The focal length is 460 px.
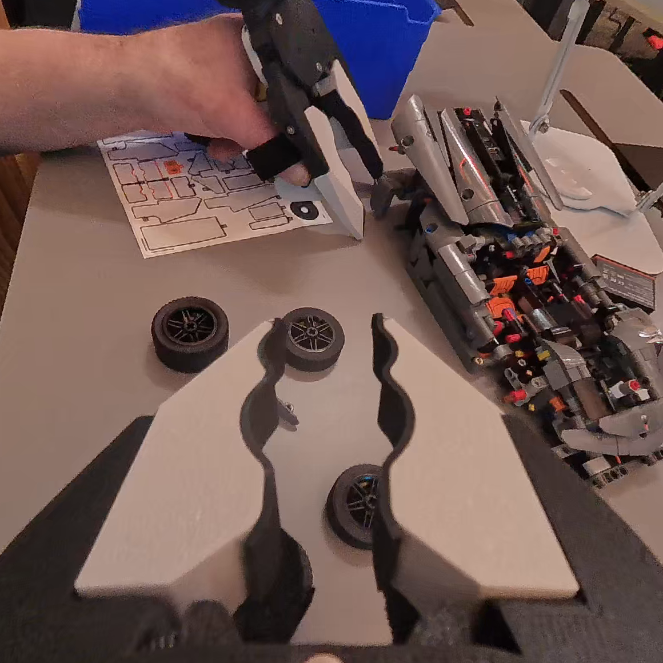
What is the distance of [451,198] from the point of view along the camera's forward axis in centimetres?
32.7

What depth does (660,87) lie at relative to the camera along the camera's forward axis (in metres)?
2.25

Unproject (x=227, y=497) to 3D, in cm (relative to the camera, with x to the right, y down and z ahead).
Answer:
(-1.7, 2.7, 7.3)

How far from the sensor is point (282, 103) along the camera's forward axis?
30.1 cm

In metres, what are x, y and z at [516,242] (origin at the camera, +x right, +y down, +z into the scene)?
(0.125, -0.059, 0.319)

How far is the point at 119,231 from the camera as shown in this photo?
1.087ft

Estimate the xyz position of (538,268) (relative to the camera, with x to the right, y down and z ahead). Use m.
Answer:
(0.152, -0.045, 0.346)

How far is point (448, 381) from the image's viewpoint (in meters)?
0.10

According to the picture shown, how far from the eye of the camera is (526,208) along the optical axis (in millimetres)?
334

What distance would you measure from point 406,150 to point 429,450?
30.4cm

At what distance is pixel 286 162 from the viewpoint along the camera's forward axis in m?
0.34

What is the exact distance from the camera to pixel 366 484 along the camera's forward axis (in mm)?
241

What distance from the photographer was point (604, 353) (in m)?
0.31
